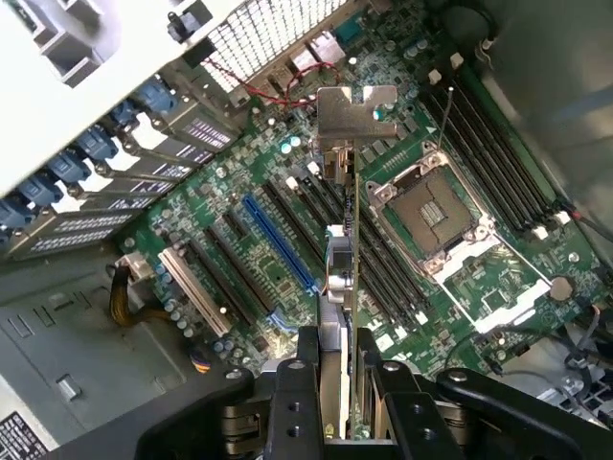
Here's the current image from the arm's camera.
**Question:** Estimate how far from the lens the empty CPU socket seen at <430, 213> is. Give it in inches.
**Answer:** 12.0

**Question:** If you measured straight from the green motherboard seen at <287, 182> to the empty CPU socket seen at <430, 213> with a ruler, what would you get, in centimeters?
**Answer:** 11.8

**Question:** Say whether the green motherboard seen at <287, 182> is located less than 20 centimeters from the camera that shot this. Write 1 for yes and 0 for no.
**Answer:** 0

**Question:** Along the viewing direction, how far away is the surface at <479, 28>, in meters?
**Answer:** 0.260

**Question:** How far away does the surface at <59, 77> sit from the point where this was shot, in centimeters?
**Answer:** 28.7

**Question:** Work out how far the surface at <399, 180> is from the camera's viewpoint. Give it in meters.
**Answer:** 0.305

